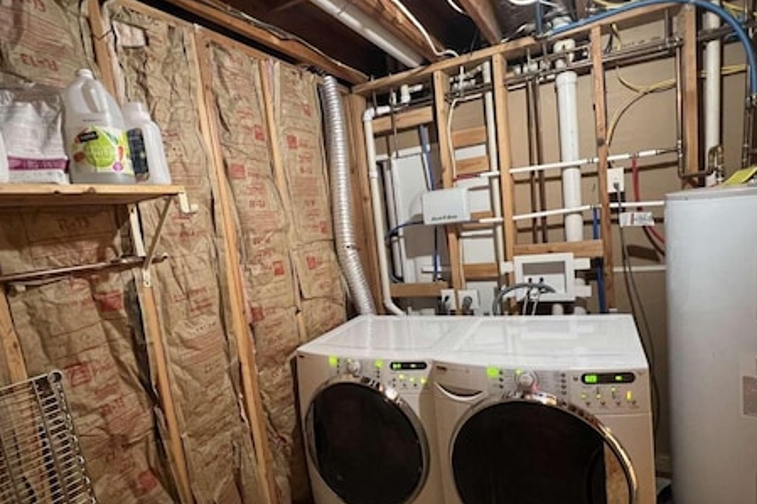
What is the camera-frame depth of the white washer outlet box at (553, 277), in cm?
213.6
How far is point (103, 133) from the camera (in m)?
1.085
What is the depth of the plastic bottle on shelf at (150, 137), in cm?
124.4
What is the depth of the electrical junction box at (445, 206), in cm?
224.8
